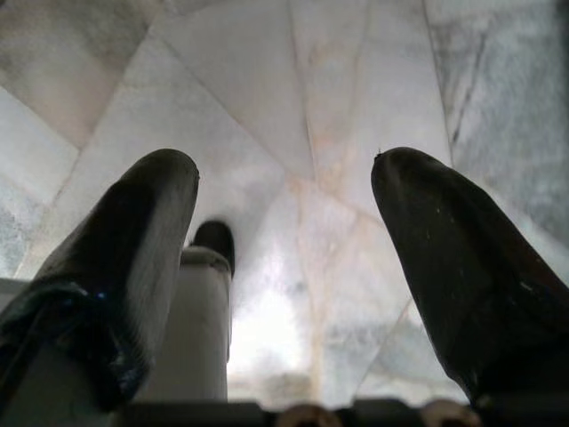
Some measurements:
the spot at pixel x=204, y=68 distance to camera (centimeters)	61
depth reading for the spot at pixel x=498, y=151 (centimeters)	67
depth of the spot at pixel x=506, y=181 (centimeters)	68
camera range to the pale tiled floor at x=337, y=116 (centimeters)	64
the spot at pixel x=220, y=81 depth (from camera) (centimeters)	62
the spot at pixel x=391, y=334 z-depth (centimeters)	68
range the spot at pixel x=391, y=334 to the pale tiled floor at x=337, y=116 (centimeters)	42
